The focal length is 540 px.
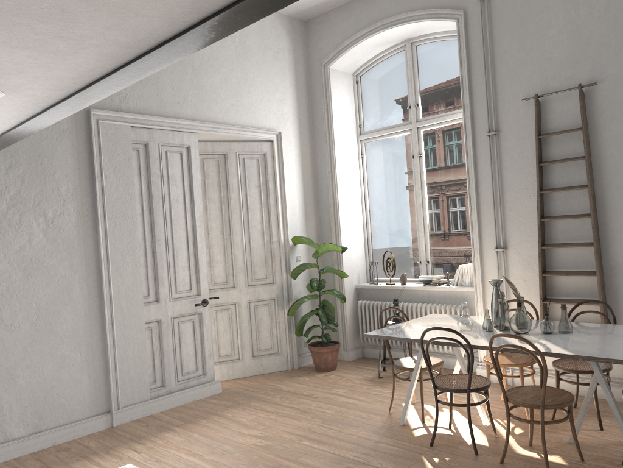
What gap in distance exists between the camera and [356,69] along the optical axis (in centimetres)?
713

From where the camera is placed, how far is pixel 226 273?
637 cm

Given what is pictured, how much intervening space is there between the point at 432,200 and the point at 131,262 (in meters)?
3.51

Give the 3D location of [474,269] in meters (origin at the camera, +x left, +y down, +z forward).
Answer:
(-1.70, 0.31, 5.60)

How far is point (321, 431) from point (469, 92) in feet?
11.8

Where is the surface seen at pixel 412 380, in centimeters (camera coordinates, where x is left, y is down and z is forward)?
(-82, 115, 440)

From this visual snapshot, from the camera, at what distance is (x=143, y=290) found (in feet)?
17.5

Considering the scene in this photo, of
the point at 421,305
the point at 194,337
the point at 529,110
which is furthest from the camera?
the point at 421,305

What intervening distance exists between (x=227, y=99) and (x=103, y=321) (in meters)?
2.78

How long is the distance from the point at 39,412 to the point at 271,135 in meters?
3.83

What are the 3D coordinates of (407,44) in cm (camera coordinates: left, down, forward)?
(-117, -236, 657)

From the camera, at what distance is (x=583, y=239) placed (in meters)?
4.86

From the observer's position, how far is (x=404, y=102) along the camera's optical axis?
6698 millimetres

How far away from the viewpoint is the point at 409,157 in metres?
6.69

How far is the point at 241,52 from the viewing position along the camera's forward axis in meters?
6.29

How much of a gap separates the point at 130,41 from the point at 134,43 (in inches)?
1.2

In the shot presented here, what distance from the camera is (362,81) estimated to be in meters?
7.13

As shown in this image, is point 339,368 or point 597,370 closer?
point 597,370

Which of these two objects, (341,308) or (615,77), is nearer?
(615,77)

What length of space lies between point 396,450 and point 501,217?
2.55 metres

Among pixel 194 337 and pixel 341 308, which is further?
pixel 341 308

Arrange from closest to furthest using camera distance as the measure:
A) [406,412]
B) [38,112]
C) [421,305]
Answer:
[38,112]
[406,412]
[421,305]

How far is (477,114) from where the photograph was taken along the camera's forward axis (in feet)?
18.0
